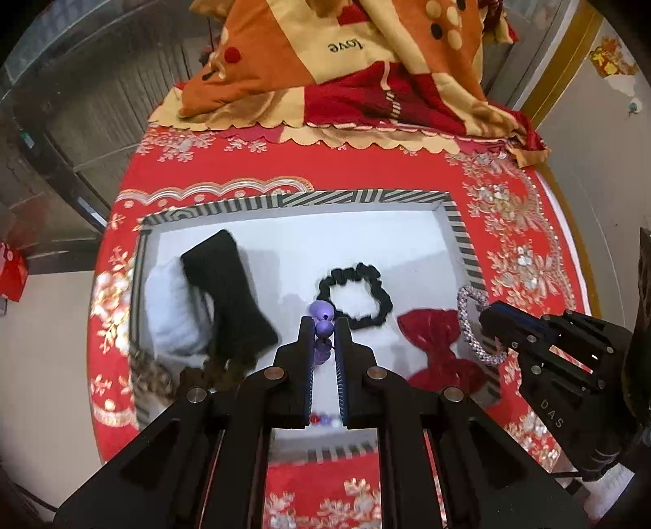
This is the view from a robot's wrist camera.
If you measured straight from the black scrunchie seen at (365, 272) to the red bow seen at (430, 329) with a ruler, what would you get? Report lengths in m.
About 0.082 m.
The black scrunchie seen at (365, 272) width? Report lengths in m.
About 0.067 m.
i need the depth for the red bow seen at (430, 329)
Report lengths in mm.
About 211 mm.
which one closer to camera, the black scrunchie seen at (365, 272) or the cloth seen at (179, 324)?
The cloth.
